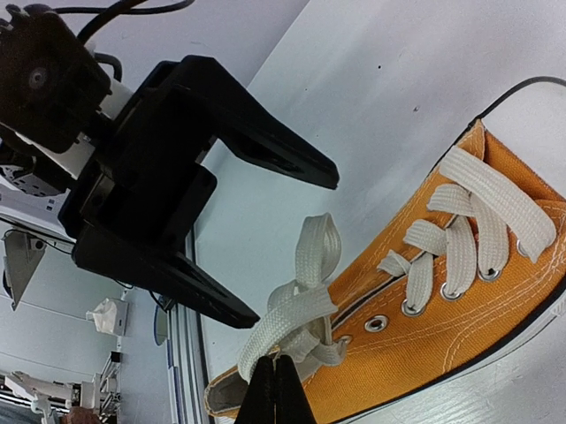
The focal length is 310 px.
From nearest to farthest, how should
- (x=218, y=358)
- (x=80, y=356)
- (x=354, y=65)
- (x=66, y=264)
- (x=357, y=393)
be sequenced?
(x=357, y=393), (x=354, y=65), (x=218, y=358), (x=66, y=264), (x=80, y=356)

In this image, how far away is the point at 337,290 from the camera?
138 millimetres

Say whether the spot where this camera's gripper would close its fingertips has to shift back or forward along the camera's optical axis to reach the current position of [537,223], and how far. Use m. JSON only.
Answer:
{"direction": "back", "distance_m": 0.026}

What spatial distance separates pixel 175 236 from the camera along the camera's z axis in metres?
0.163

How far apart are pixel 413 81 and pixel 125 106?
193mm

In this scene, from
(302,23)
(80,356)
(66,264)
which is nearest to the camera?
(302,23)

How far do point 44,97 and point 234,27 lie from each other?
44.2 centimetres

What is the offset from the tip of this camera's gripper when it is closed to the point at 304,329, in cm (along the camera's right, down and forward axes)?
(0.7, -1.2, 0.4)

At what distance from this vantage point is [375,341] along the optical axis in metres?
0.114

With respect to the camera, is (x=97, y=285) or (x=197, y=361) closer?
(x=197, y=361)

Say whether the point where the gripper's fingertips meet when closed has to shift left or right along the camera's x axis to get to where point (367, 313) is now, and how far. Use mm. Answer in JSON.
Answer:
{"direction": "right", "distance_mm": 34}

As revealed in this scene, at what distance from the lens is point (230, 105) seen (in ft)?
0.398

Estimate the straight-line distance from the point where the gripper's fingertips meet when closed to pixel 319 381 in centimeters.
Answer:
5.0

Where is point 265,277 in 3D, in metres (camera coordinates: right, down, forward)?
(-0.010, 0.060, 0.275)

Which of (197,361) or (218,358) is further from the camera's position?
(197,361)

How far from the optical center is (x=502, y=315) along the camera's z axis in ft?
0.277

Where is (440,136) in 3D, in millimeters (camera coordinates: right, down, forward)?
(101, -47, 166)

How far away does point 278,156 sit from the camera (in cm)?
14.3

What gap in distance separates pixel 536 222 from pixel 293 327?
84mm

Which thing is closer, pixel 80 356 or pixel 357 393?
pixel 357 393

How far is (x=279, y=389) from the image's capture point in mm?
71

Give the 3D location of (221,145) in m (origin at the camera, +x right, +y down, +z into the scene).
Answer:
(-0.093, -0.114, 0.499)

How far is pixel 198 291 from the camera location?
0.111 m

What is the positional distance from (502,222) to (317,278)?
0.068 meters

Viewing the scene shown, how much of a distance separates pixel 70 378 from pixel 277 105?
9.623 ft

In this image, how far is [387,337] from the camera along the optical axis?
0.365ft

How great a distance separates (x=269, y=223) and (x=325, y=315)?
200 millimetres
